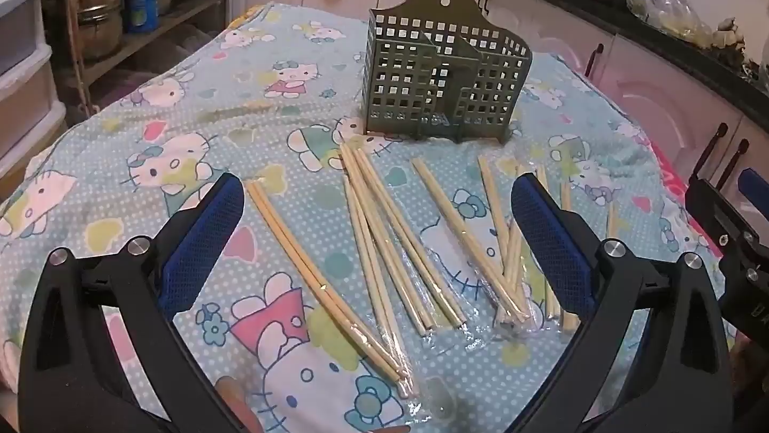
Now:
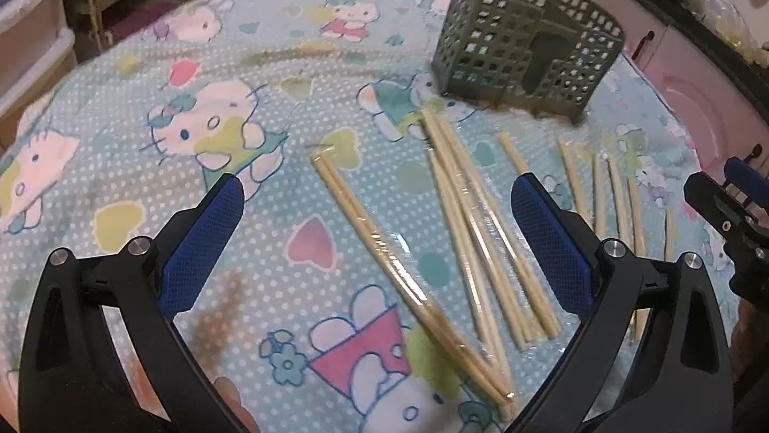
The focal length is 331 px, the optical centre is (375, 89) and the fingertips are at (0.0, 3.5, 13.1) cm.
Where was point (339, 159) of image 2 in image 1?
[268, 186]
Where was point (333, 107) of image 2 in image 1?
[267, 150]
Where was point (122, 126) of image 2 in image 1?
[108, 168]
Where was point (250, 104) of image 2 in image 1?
[203, 150]
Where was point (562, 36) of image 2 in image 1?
[465, 66]
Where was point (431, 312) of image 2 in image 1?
[331, 296]
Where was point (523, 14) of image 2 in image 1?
[422, 53]
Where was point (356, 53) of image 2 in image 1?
[291, 107]
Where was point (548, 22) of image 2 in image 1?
[444, 58]
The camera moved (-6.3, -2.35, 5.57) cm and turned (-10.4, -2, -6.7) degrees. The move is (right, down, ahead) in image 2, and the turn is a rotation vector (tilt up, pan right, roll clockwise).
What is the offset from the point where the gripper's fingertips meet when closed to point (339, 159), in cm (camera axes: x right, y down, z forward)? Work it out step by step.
Same point in image 1: (268, 186)
Lens distortion: too large to triangulate
Depth by eye ≈ 21.6 cm
Right of the camera = (x - centre x) · depth / focal length = (339 - 375) · 21.6 / 331 = -2.3 cm
Down from the camera = (y - centre y) · depth / focal length = (159 - 89) · 21.6 / 331 = 4.6 cm
Offset = (right, down, depth) - fingertips = (-2.3, 4.6, 21.6) - (0.0, 3.5, 13.1) = (-2.3, 1.1, 8.5) cm
If I closed now, would that point be between the fingertips? no
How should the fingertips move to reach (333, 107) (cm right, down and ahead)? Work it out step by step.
Same point in image 1: (267, 150)
Lens distortion: too large to triangulate
Depth by eye ≈ 25.5 cm
Right of the camera = (x - centre x) · depth / focal length = (333 - 375) · 25.5 / 331 = -3.2 cm
Down from the camera = (y - centre y) · depth / focal length = (107 - 89) · 25.5 / 331 = 1.4 cm
Offset = (right, down, depth) - fingertips = (-3.2, 1.4, 25.5) - (0.0, 3.5, 13.1) = (-3.2, -2.1, 12.4) cm
If I closed now, would that point be between the fingertips? no
